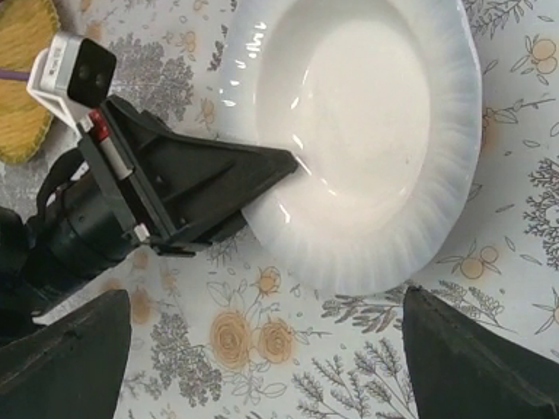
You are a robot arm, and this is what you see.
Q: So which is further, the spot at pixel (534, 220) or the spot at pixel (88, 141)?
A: It would be the spot at pixel (88, 141).
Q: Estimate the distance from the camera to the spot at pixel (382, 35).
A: Roughly 11.4 inches from the viewpoint.
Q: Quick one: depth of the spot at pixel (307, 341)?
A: 13.6 inches from the camera.
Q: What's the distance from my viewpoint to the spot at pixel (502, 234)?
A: The depth is 10.7 inches.
